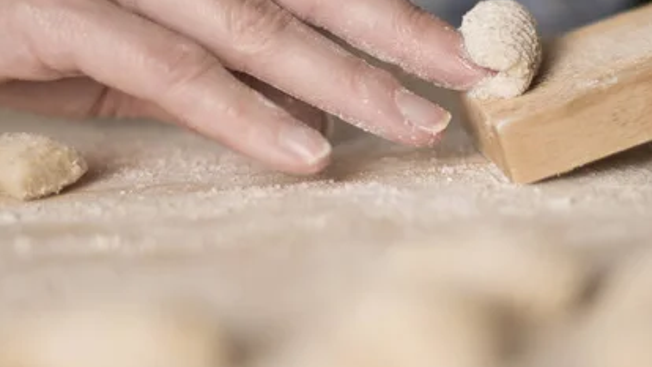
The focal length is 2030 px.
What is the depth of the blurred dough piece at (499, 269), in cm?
40.8
